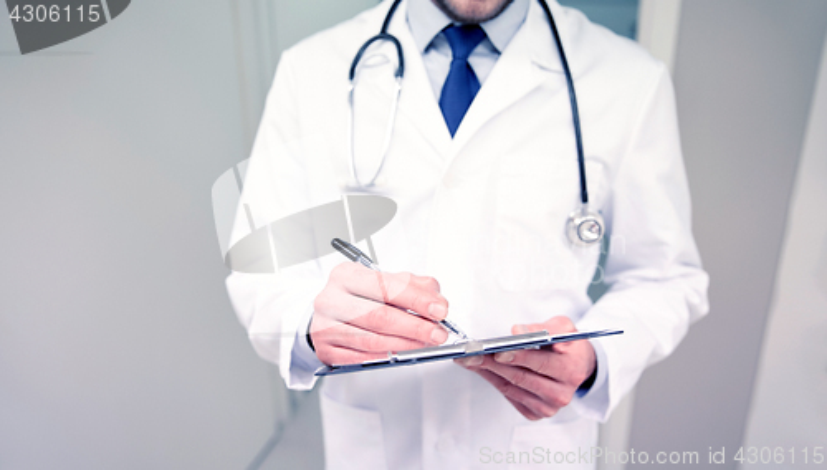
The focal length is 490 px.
The length of the pen at (374, 267) is about 16 centimetres.
In the real world, the longest dimension of the clipboard at (463, 350) is about 26 centimetres.
The blue necktie at (460, 75) and the pen at (374, 267) differ in depth, and the closer of them is the pen.
The distance from the camera to the clipboard at (463, 350) is 41 centimetres.
